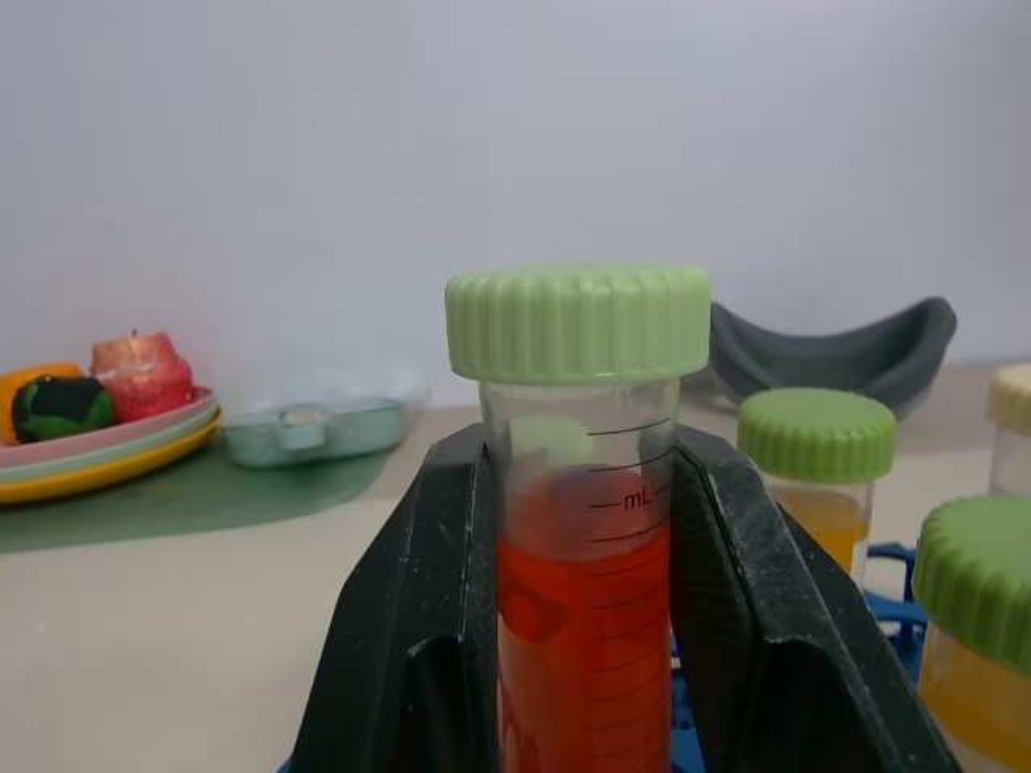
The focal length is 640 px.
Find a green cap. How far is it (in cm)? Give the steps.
Location: (538, 326)
Opposite edges: (448, 325), (708, 325)
Size in pixels = 708 - 448 = 260 px
True size: about 3.1 cm
Depth = focal length * true size / size in pixels = 640 * 3.1 / 260 = 7.6 cm
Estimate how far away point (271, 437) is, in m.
0.432
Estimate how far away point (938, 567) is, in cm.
9.6
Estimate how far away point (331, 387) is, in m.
0.563
